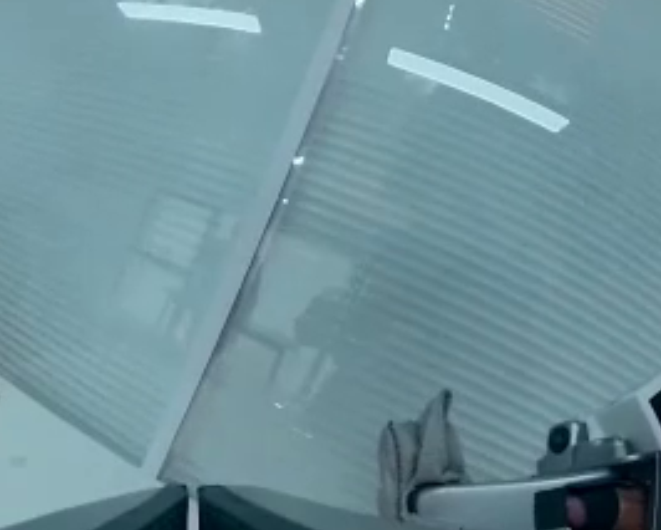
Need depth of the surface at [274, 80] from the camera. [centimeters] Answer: 59 centimetres
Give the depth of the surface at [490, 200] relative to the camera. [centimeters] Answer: 58 centimetres
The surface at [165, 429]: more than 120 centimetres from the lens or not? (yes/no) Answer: No
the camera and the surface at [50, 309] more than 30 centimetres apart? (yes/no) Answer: Yes
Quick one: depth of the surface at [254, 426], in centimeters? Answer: 53 centimetres
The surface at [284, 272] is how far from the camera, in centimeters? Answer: 56 centimetres
